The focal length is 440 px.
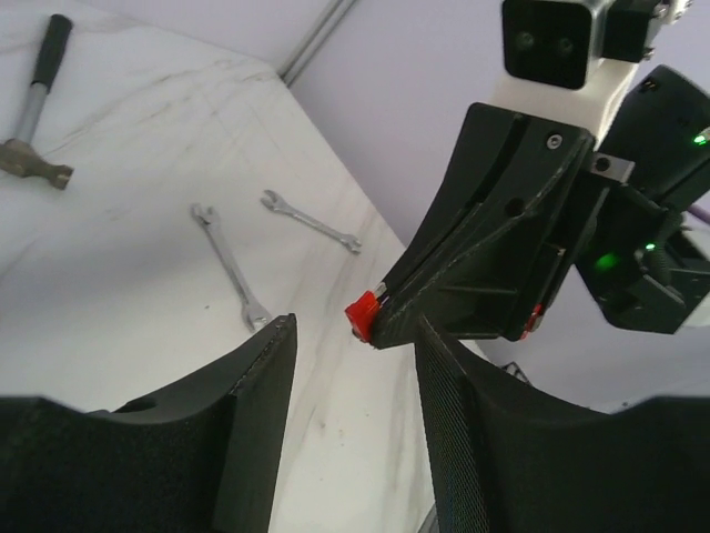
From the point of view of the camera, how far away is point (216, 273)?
1.398ft

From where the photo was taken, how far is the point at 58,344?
289 mm

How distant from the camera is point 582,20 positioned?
0.172 metres

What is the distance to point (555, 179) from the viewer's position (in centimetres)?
17.9

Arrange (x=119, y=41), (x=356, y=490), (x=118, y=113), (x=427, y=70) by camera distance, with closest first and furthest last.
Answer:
(x=356, y=490), (x=118, y=113), (x=119, y=41), (x=427, y=70)

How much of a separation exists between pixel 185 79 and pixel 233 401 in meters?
0.617

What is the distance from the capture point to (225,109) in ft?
2.021

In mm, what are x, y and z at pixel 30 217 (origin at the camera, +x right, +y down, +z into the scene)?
(-246, -39, 326)

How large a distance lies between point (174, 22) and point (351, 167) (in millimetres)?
384

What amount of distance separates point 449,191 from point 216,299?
280mm

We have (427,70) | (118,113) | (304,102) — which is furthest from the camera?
(304,102)

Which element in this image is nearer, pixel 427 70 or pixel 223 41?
pixel 223 41

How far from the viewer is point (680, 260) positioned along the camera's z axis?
0.279m

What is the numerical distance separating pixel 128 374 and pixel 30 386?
0.059 meters

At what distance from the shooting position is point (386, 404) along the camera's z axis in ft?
1.607

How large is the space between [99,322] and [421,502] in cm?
34.6

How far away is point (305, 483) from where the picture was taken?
36.1cm

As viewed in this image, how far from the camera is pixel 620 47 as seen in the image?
18.0cm

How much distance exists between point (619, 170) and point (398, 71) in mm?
693

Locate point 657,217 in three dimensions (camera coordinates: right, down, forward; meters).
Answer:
(0.176, -0.030, 0.250)

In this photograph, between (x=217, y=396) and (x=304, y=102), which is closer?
(x=217, y=396)

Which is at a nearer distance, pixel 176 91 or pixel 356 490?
pixel 356 490

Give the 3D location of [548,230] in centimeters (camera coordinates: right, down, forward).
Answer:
(8.7, -1.7, 19.5)
